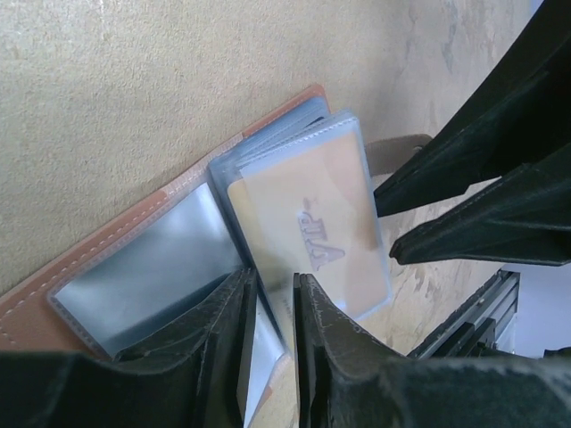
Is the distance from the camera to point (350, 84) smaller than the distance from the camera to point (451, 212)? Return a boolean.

False

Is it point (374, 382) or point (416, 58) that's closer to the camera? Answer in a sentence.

Point (374, 382) is nearer the lens.

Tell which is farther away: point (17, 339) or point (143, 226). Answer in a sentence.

The farther one is point (143, 226).

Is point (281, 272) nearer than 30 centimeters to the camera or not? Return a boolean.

True

